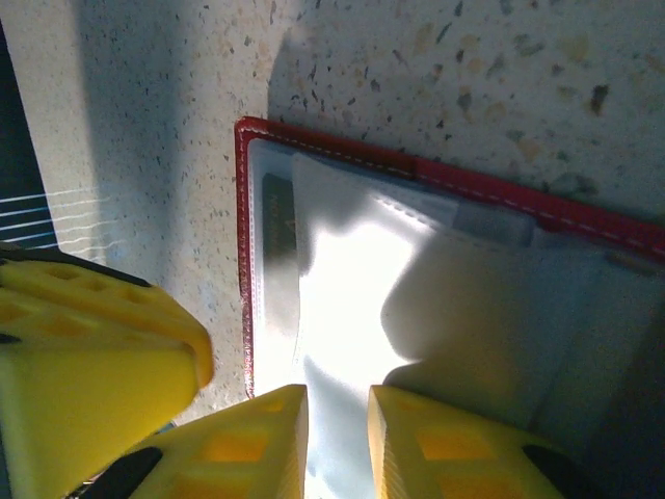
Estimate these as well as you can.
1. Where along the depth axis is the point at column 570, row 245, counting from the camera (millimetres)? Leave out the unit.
60
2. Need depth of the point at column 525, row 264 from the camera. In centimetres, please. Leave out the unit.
6.4
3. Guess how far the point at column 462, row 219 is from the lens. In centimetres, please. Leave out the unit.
7.0
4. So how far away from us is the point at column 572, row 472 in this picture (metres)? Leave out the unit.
0.056
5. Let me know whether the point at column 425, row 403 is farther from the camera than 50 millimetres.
yep
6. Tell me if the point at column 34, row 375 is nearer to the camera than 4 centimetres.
nope
